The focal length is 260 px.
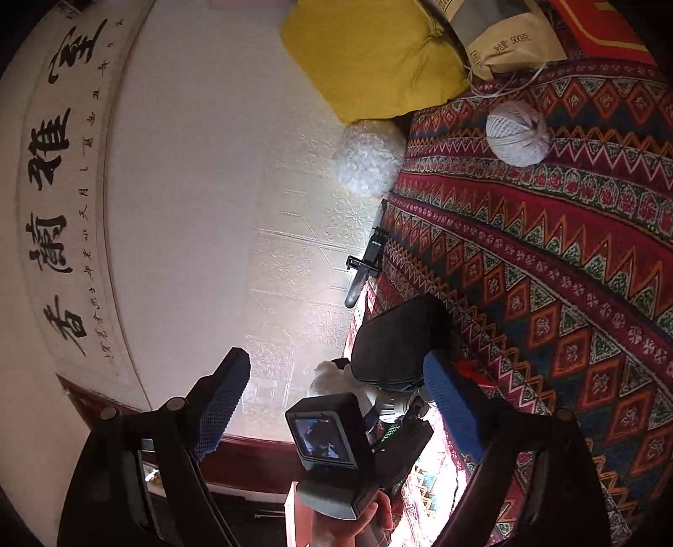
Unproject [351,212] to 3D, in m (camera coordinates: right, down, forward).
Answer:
(0.045, -0.167, 0.633)

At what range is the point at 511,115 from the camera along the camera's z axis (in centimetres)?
14.2

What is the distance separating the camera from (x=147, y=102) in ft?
1.419

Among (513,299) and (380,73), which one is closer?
(513,299)

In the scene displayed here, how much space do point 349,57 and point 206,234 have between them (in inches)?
21.05

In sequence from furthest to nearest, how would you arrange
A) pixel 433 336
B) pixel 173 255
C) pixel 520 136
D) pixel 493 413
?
pixel 173 255, pixel 433 336, pixel 520 136, pixel 493 413

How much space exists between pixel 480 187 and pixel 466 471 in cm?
30.8

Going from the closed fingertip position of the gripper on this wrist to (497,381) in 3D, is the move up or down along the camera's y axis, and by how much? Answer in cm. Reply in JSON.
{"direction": "down", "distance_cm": 5.8}

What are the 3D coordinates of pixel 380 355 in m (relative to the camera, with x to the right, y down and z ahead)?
(0.062, 0.099, 0.323)

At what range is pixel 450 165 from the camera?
1.028 ft

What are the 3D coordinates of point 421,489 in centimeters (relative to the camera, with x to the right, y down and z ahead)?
(11.2, 26.4, 23.1)

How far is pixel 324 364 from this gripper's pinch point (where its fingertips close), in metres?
0.344

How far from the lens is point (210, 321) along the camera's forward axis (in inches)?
28.49

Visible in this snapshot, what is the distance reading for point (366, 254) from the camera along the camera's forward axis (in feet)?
1.678

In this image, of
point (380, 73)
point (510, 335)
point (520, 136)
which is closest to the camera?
point (520, 136)

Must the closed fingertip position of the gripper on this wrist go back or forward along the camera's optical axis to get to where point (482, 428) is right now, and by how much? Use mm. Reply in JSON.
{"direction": "back", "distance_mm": 65}

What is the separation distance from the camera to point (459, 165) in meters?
0.291

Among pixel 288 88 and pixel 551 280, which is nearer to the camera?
pixel 551 280

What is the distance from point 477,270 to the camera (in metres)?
0.249

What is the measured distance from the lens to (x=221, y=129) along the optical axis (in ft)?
1.663

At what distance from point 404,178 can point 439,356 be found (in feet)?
1.463

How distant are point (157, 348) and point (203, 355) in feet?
0.624

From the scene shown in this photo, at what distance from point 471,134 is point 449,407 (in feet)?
1.060

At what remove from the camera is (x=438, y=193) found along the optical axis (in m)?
0.338

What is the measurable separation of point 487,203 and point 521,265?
8.6 cm

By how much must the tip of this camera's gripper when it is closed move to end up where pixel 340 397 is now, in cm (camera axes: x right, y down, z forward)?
(0.5, 5.0, 4.7)

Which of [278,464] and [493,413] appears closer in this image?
[493,413]
